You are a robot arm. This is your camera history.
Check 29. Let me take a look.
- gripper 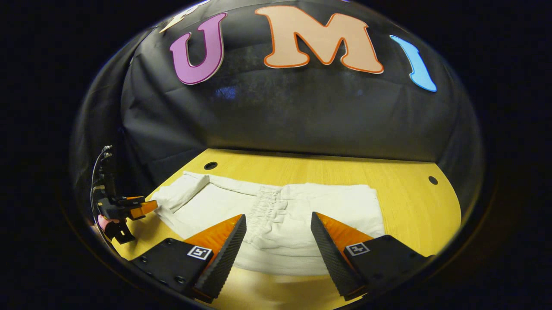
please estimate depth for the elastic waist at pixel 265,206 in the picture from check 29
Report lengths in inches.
Around 10.2 in
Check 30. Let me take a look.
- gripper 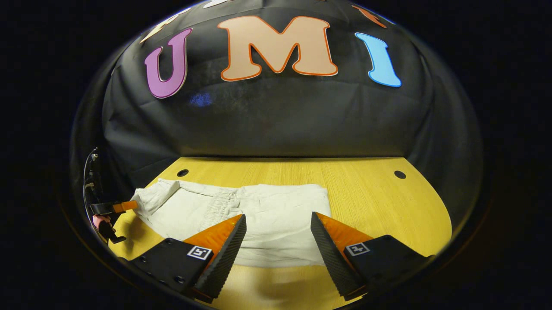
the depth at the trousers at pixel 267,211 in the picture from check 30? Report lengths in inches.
Around 11.3 in
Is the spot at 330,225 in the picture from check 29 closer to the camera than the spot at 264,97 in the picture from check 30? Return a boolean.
True
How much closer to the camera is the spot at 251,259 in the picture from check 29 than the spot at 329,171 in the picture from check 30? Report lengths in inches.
11.5 in
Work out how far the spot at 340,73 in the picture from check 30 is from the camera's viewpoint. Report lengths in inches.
Around 13.2 in
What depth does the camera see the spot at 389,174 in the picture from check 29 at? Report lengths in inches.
Around 14.1 in
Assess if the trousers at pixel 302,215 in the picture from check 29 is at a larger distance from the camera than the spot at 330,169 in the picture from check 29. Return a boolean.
False
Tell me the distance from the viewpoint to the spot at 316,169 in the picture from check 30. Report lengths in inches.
Around 19.1 in
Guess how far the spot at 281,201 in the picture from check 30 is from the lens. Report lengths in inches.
Around 12.2 in
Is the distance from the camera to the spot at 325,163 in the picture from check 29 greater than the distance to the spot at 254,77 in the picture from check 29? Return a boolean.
True
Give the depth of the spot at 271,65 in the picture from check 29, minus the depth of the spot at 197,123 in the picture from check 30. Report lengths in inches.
-5.8 in
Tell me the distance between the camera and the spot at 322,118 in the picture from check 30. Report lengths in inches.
Around 16.9 in
